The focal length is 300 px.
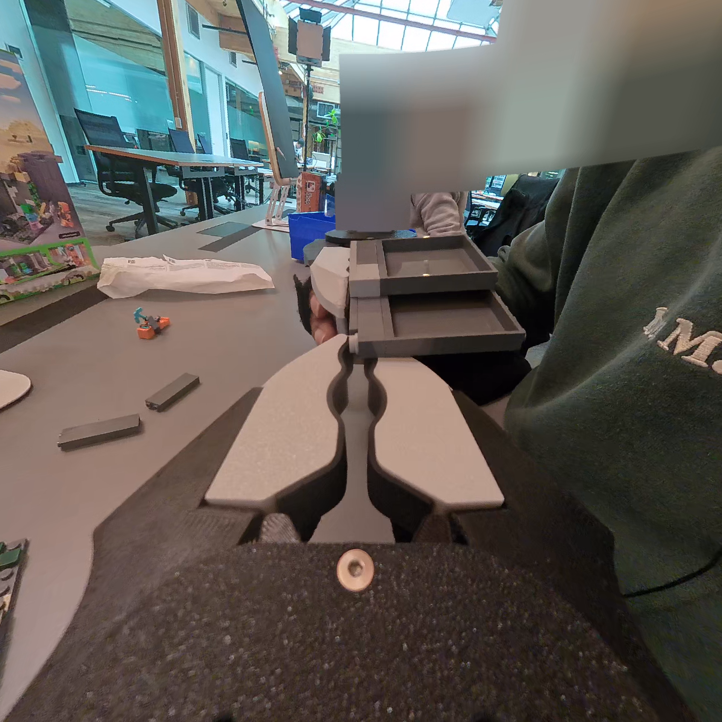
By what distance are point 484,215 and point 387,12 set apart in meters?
5.028

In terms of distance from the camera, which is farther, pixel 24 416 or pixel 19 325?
pixel 19 325

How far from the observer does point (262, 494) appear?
6.4 centimetres

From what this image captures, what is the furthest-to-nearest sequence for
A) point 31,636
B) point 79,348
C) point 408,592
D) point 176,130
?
point 176,130, point 79,348, point 31,636, point 408,592

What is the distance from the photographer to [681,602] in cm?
13.6

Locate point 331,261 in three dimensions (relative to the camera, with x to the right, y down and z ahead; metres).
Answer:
(-0.017, -0.060, 0.182)

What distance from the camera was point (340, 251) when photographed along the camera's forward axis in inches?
8.09

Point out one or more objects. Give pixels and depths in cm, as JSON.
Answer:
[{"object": "white paper bag", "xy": [183, 273], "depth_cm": 50.3}, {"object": "set box", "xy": [35, 219], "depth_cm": 40.8}]

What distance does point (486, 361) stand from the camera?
15.78 inches

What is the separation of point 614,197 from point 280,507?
29.8cm

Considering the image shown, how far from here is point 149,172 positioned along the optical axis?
9.919 ft

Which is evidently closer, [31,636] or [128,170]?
[31,636]

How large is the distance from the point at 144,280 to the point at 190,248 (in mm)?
357

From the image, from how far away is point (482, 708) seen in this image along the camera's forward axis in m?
0.037

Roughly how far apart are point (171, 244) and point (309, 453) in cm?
87.0

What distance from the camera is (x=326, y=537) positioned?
0.665 feet

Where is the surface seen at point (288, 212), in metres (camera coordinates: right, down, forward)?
(-0.351, -0.716, 1.463)

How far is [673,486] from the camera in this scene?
14.9 centimetres
